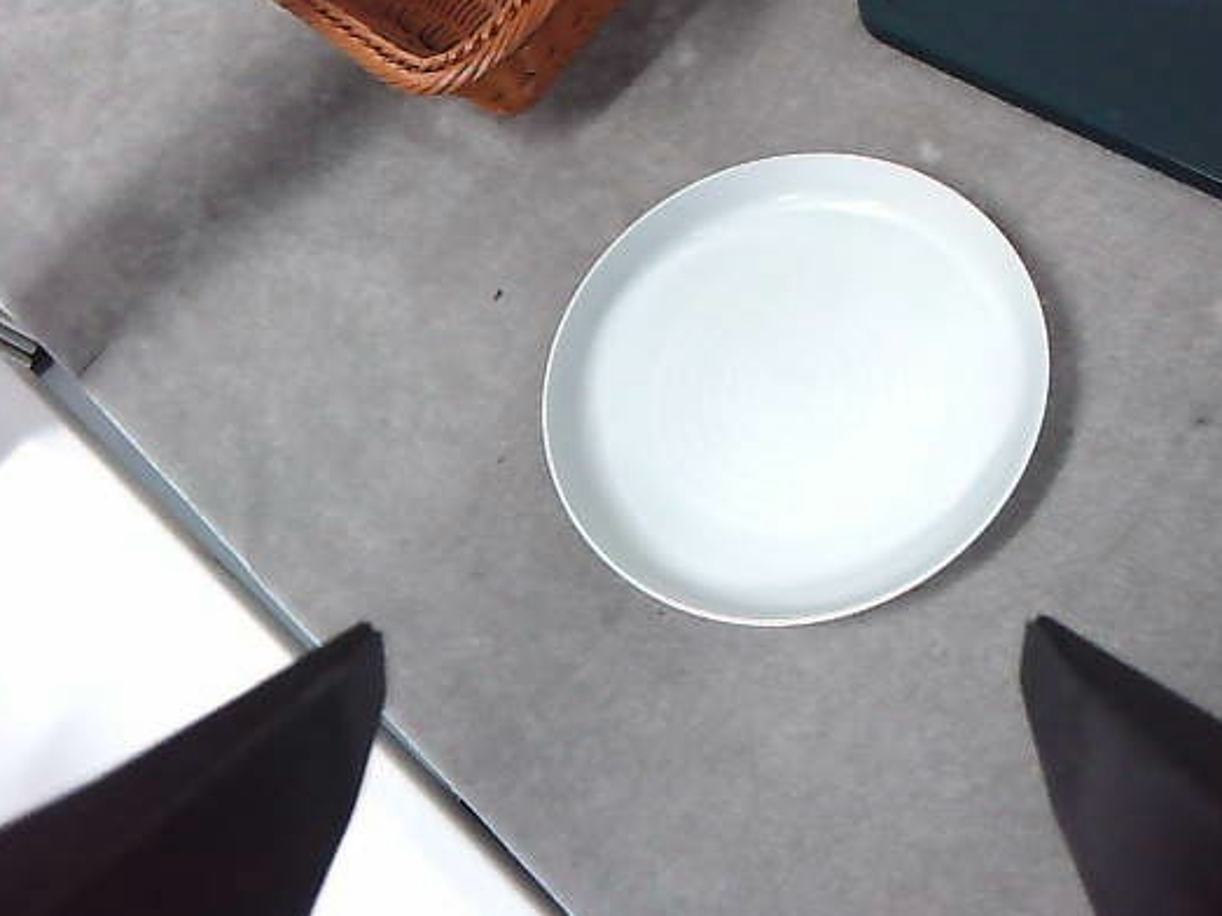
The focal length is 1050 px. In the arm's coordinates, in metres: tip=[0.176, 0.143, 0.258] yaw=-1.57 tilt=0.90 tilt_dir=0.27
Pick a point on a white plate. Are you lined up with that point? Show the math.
White plate: at (795, 379)
Spot straight below the gripper: (946, 843)
Gap right in the picture ~ -0.037 m
Gap up in the picture ~ 0.159 m
Picture right, in the arm's axes = (cos(yaw), sin(yaw)) = (cos(-1.57), sin(-1.57)) = (0.001, -1.000)
Picture up, in the arm's axes = (-sin(yaw), cos(yaw)) = (1.000, 0.001)
Move = gap right * picture right + gap up * picture up = -0.037 * (0.001, -1.000) + 0.159 * (1.000, 0.001) = (0.159, 0.037) m
New position = tip + move = (0.176, 0.143) + (0.159, 0.037) = (0.335, 0.180) m
Distance to move = sqrt(0.159**2 + 0.037**2) = 0.163 m
Lined up (within 0.02 m)? 0.163 >= 0.02, so no
